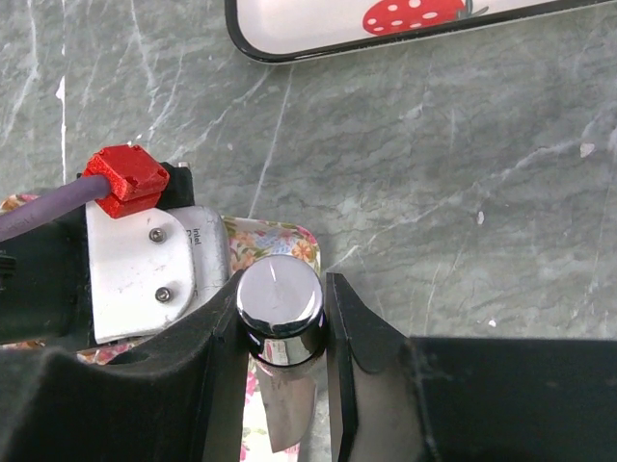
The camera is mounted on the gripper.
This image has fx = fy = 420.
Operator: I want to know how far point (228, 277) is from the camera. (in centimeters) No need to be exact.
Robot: 15
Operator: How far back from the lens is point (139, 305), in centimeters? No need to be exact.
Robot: 14
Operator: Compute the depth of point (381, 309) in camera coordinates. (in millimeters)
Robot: 285
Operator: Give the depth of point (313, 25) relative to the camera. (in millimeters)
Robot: 304
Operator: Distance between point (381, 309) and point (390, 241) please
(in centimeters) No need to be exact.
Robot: 5
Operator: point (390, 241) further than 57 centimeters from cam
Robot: nope
